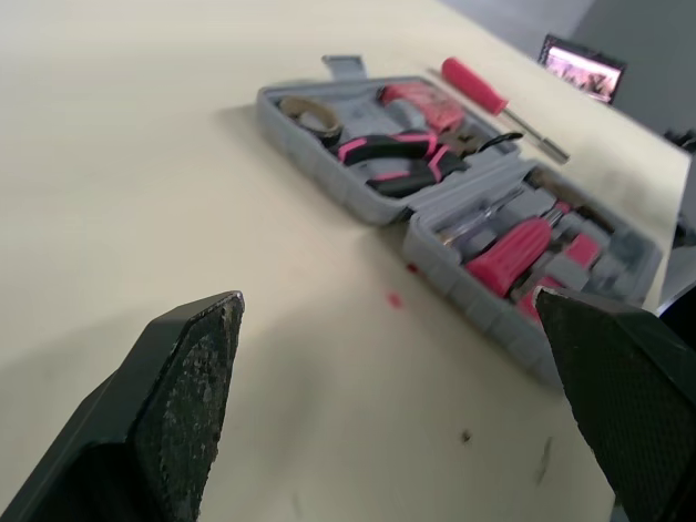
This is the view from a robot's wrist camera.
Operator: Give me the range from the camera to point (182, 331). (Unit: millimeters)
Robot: around 71 mm
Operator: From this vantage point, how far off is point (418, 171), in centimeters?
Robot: around 25.7 cm
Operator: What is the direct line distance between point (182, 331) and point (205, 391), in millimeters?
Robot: around 14 mm
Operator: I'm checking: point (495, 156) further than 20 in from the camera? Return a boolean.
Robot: false
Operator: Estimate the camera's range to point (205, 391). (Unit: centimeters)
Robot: around 7.8 cm
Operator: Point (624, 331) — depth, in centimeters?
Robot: around 7.0 cm
